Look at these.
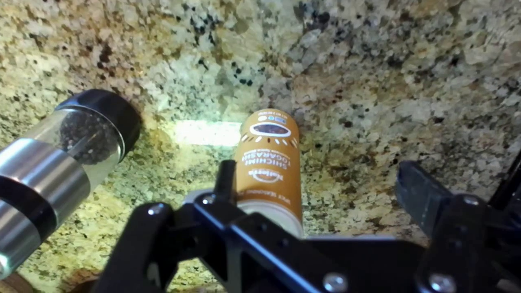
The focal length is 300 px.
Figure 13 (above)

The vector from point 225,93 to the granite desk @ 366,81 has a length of four inches.
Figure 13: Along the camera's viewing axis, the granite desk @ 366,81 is nine inches out.
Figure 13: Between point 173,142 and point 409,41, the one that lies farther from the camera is point 173,142.
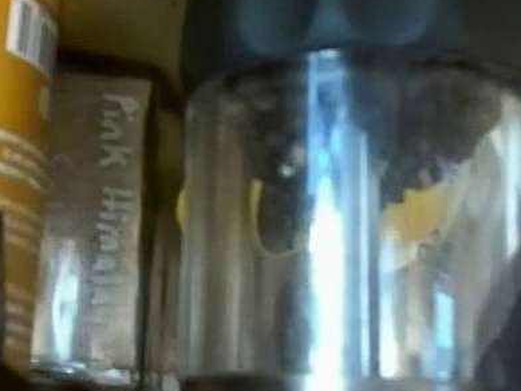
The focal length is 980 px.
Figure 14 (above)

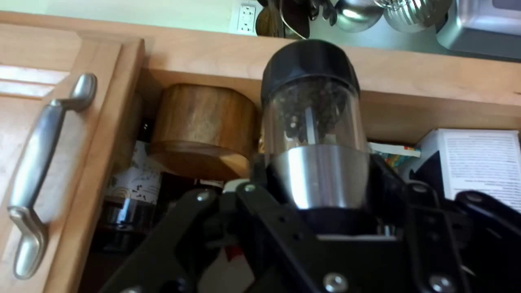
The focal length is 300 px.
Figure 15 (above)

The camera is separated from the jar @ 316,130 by five inches.
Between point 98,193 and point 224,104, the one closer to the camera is point 98,193.
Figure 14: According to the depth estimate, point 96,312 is eight inches from the camera.
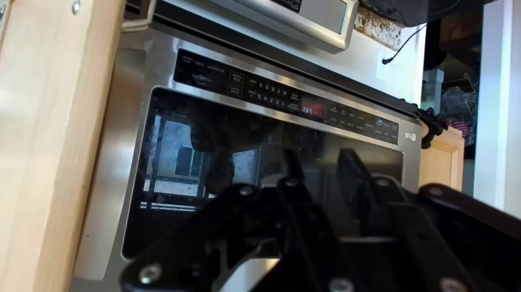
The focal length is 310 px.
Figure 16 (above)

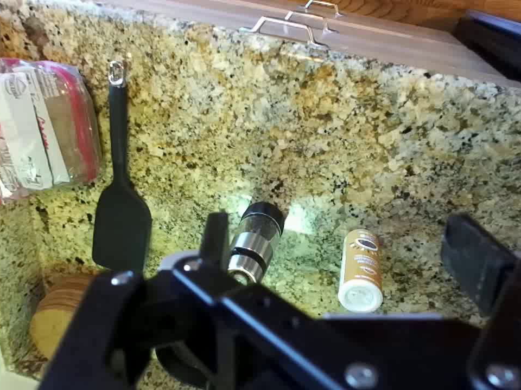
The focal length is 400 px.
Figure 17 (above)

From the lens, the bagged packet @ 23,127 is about twenty inches away.
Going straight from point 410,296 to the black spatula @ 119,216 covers eighteen inches.
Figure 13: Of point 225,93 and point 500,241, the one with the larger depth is point 225,93.
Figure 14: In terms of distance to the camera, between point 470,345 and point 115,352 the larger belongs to point 115,352.
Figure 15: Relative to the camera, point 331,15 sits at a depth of eighteen inches.
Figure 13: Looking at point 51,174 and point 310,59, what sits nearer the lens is point 51,174.
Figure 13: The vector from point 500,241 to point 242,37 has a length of seven inches.
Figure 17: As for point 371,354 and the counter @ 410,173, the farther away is the counter @ 410,173.
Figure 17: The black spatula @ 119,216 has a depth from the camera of twenty-five inches.
